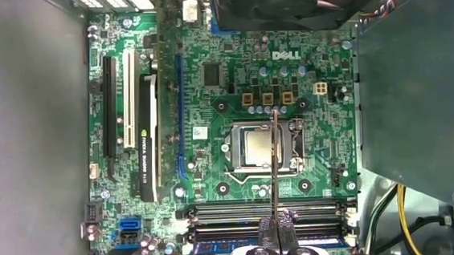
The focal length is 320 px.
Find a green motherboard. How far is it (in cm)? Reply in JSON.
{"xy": [210, 86], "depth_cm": 29.4}
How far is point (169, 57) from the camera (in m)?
0.249
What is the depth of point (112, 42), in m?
0.291
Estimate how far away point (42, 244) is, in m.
0.221
